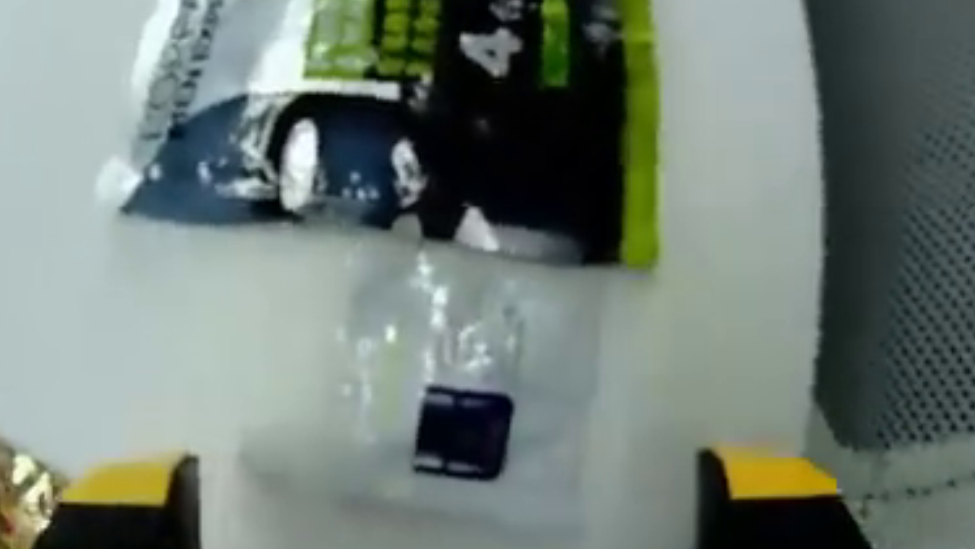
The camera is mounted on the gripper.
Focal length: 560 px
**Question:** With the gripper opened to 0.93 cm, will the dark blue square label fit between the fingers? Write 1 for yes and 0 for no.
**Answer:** 0

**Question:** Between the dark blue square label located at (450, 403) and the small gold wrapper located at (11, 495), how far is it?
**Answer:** ~16.1 cm

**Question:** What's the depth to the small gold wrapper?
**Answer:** ~13.6 cm

